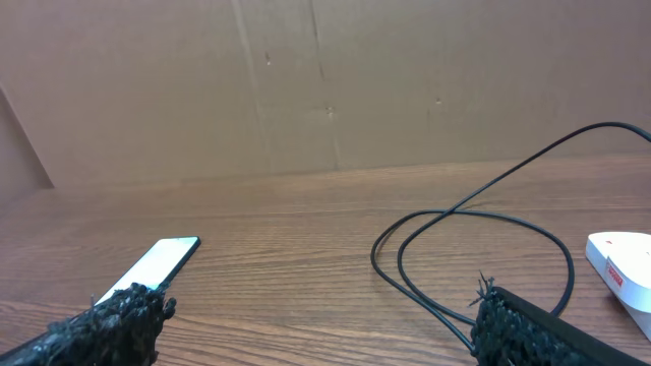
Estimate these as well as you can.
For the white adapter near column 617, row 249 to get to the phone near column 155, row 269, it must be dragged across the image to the left.
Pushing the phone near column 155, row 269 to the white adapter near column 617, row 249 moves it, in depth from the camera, closer
